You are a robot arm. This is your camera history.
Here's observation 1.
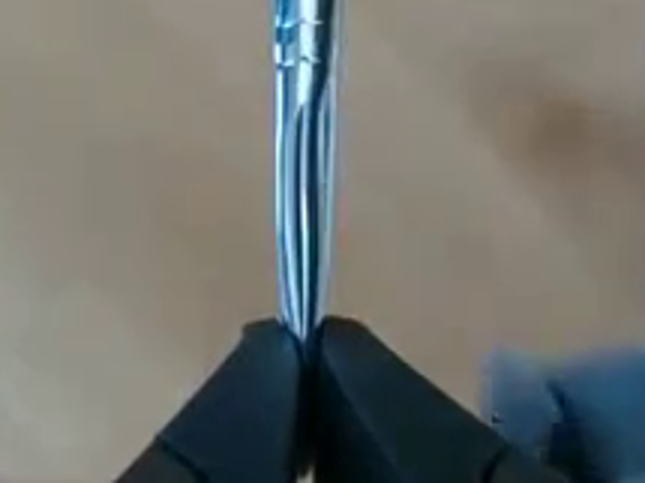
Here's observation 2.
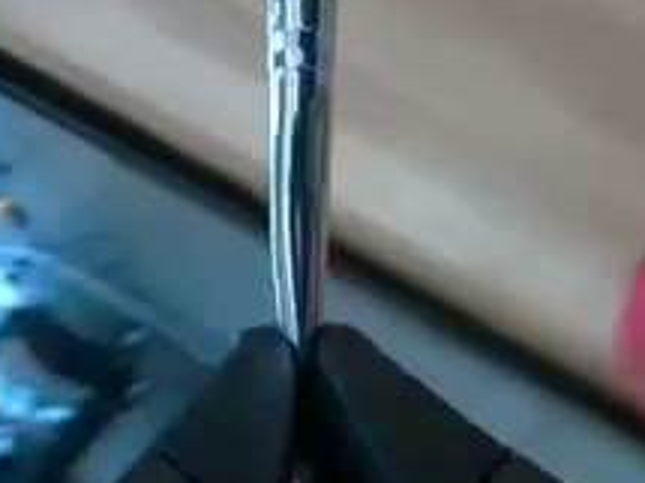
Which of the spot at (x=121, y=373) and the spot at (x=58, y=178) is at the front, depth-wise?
the spot at (x=58, y=178)
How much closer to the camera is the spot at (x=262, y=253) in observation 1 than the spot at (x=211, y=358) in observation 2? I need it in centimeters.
286.5 cm
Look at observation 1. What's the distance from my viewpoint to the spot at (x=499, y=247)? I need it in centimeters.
28.3 cm
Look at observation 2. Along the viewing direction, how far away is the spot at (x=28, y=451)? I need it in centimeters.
344.8 cm
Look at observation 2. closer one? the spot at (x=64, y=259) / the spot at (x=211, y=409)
the spot at (x=211, y=409)
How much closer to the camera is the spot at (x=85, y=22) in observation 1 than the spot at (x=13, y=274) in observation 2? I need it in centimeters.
314.5 cm
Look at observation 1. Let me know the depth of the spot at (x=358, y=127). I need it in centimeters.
27.3 cm
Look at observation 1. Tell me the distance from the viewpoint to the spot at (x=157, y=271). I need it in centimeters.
32.3 cm
